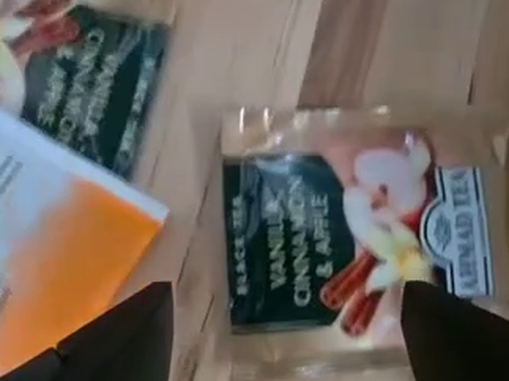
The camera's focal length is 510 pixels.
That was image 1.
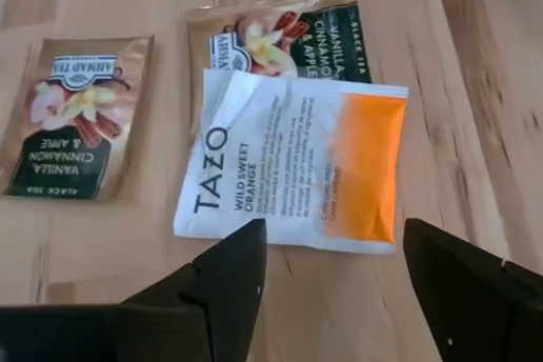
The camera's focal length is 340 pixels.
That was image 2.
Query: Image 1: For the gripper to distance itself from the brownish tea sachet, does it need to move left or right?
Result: Left.
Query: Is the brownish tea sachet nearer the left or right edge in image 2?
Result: Left.
